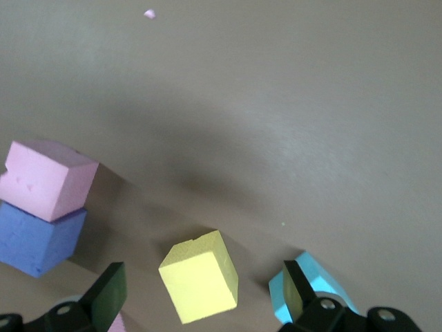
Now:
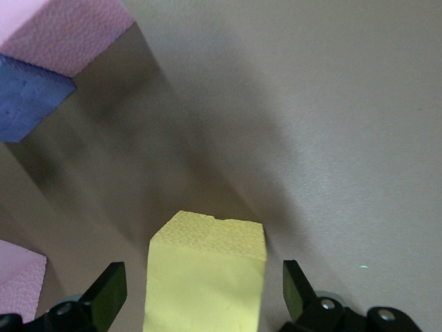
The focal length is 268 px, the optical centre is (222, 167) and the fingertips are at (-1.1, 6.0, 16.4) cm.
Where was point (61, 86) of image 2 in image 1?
[80, 215]
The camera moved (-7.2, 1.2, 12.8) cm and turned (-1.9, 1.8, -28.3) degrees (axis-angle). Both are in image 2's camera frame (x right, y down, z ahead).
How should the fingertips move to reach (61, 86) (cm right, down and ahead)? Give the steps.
In image 1: (80, 215)
Lens distortion: small
Without the rotation = (80, 215) rotated by (1.9, -1.8, 28.3) degrees = (66, 131)
Disparity in y = 131 - 86 = 45 px
Pixels from centre = 131 - 167 = -36 px
Depth = (focal length * move down - pixels from centre * move ahead) / disparity = (268 * 1.2 - (-36) * 12.8) / 45 = (321.6 - (-460.8)) / 45 = 782.4 / 45 = 17.4 cm
Right of the camera: about -10.6 cm
Down from the camera: about -5.3 cm
Offset = (right, down, depth) - fingertips = (-10.6, -5.3, 17.4) - (-1.1, 6.0, 16.4) = (-9.5, -11.3, 1.0) cm
If I closed now, would that point be between the fingertips? no
